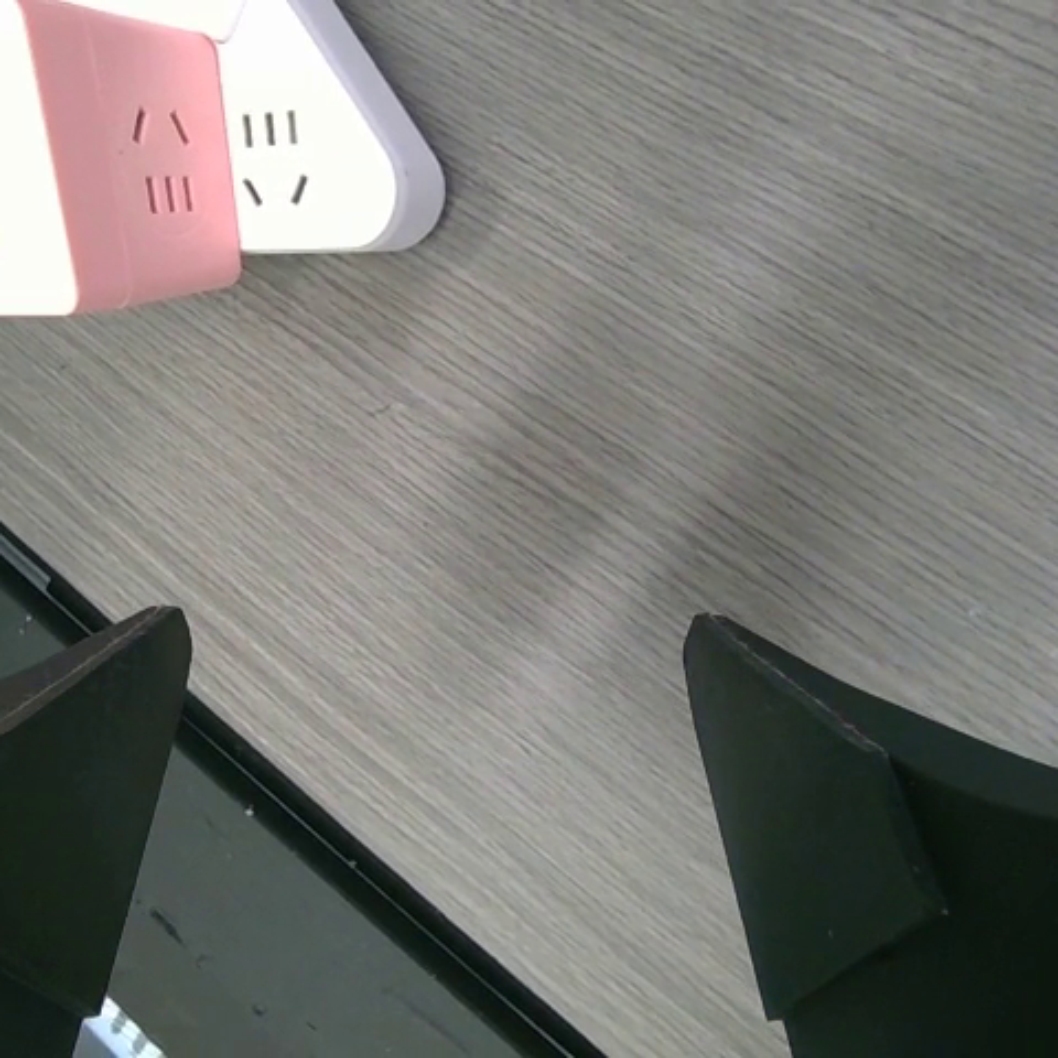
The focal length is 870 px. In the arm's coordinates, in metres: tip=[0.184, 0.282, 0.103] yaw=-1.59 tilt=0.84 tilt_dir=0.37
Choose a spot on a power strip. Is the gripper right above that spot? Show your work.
Power strip: pixel (318, 155)
Going straight down, the gripper lands at: (567, 562)
Offset right in the image ≈ -0.054 m
Offset up in the image ≈ 0.100 m
Image right, in the arm's axes = (cos(yaw), sin(yaw)) = (cos(-1.59), sin(-1.59)) = (-0.019, -1.000)
Image up, in the arm's axes = (-sin(yaw), cos(yaw)) = (1.000, -0.019)
Move = offset right × image right + offset up × image up = -0.054 × (-0.019, -1.000) + 0.100 × (1.000, -0.019) = (0.101, 0.052) m
Goal = tip + move = (0.184, 0.282) + (0.101, 0.052) = (0.285, 0.334) m
Length of the move = √(0.101² + 0.052²) = 0.114 m
Lined up (within 0.02 m)? 0.114 ≥ 0.02, so no
